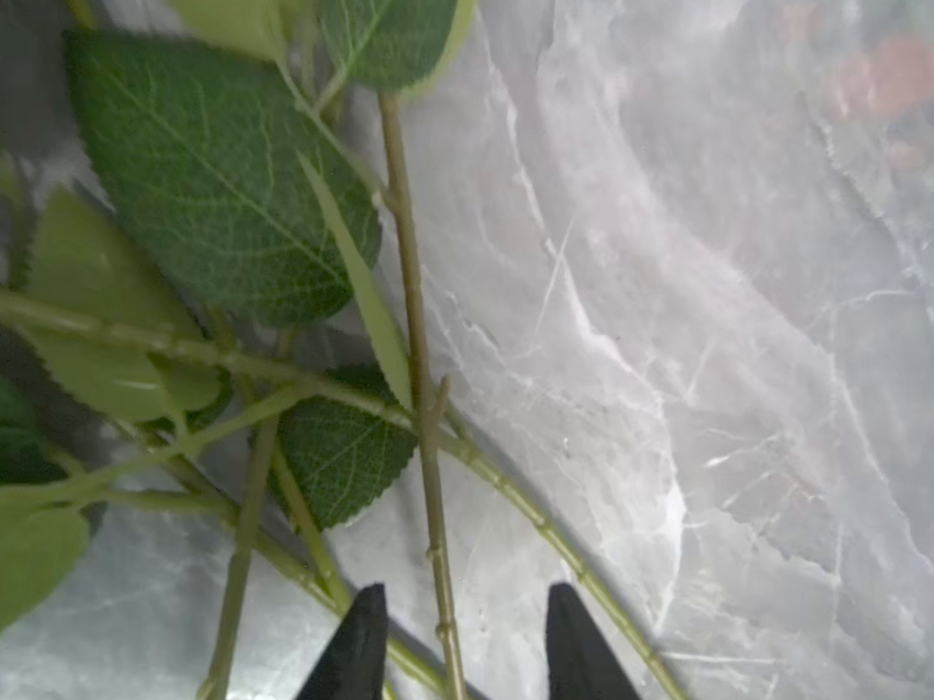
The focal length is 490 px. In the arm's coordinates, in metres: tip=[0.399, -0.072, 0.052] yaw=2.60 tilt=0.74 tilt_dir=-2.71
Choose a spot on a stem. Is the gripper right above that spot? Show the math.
Stem: pixel (430, 498)
Spot straight below the gripper: (414, 556)
Error right in the picture ≈ 0.002 m
Error up in the picture ≈ 0.015 m
Picture right, in the arm's axes = (cos(yaw), sin(yaw)) = (cos(2.60), sin(2.60)) = (-0.857, 0.516)
Picture up, in the arm's axes = (-sin(yaw), cos(yaw)) = (-0.516, -0.857)
Move = error right * picture right + error up * picture up = 0.002 * (-0.857, 0.516) + 0.015 * (-0.516, -0.857) = (-0.009, -0.012) m
New position = tip + move = (0.399, -0.072) + (-0.009, -0.012) = (0.390, -0.084) m
Distance to move = sqrt((-0.009)^2 + (-0.012)^2) = 0.015 m
Lined up (within 0.02 m)? 0.015 < 0.02, so yes
